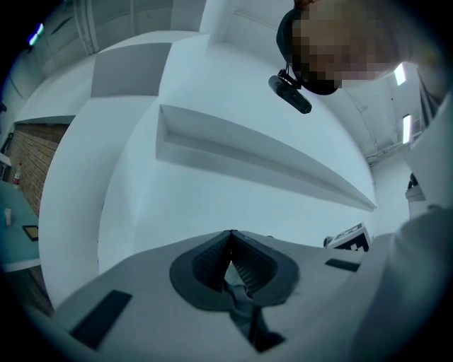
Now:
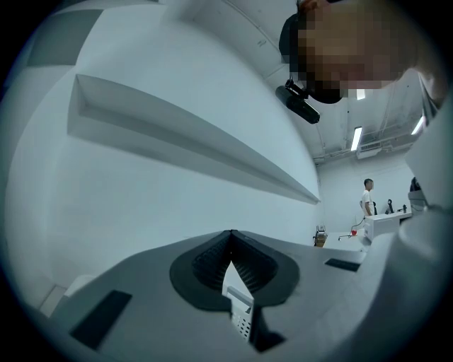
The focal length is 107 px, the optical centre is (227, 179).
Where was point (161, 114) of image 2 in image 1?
[239, 139]
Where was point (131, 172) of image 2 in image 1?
[218, 188]
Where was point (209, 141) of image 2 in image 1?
[277, 156]
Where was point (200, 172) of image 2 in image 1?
[270, 185]
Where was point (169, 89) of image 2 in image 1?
[245, 117]
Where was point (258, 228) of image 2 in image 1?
[317, 236]
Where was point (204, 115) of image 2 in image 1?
[276, 137]
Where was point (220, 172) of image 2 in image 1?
[285, 183]
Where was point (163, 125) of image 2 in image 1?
[239, 146]
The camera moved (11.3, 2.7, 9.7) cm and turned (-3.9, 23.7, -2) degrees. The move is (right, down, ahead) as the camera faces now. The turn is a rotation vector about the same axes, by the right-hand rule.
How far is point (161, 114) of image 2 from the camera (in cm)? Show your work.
Match in image 1: (239, 139)
Lens distortion: too large to triangulate
Depth ≈ 30.6 cm
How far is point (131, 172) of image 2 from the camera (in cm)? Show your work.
Match in image 1: (218, 188)
Lens distortion: too large to triangulate
Depth ≈ 29.0 cm
